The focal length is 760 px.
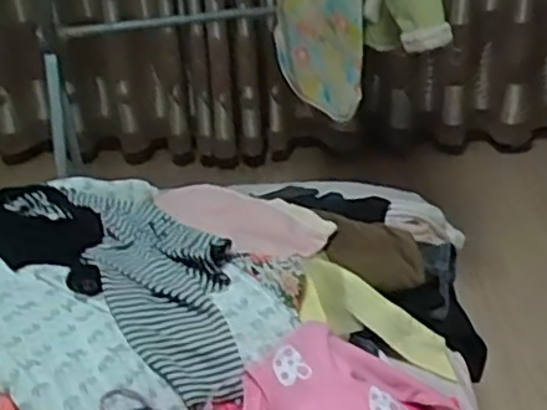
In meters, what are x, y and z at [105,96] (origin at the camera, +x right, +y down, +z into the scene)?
(-0.500, -0.323, 2.289)

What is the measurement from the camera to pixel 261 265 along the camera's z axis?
3.211ft

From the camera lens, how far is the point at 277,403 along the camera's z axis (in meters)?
0.82

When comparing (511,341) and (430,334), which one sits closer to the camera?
(430,334)

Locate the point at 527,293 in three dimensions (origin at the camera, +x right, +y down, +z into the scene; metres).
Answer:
(0.686, 0.240, 2.031)

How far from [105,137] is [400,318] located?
5.201 feet

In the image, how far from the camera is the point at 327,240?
3.551 ft

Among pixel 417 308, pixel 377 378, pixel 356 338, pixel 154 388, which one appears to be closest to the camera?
pixel 154 388

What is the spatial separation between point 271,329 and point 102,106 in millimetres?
1574

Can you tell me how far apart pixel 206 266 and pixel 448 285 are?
45.4 centimetres

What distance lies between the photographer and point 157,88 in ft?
7.39

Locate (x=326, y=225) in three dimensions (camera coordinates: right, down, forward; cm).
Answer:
(7.7, 3.0, 110.3)

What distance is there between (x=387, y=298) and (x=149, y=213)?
35.9cm

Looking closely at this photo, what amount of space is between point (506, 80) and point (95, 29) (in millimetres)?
1439

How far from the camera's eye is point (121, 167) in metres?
2.35

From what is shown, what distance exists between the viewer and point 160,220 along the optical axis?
1.00 metres

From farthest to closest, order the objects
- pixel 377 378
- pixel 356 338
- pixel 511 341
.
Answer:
pixel 511 341, pixel 356 338, pixel 377 378

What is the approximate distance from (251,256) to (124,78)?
1.35 m

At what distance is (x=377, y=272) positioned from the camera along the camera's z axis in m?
1.10

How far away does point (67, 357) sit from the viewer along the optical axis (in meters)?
0.78

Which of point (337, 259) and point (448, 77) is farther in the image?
point (448, 77)

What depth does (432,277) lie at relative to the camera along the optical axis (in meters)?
1.16

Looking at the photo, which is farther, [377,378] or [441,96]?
[441,96]
